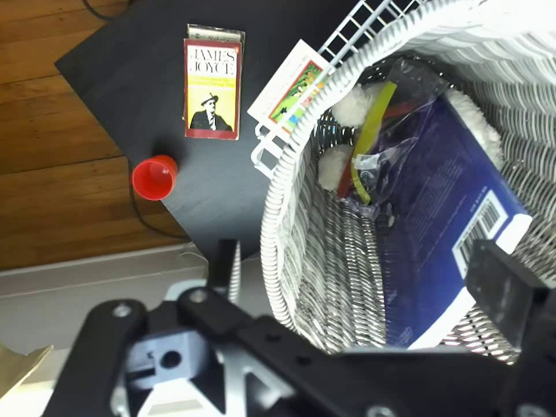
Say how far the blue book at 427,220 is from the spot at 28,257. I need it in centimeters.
Approx. 145.3 cm.
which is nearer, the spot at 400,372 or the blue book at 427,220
The spot at 400,372.
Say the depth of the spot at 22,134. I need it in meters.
Approx. 1.283 m.
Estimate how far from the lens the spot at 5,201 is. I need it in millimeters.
Approx. 1351 mm.
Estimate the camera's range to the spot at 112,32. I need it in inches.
Approx. 31.1 in.
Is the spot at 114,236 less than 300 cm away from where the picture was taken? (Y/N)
Y.
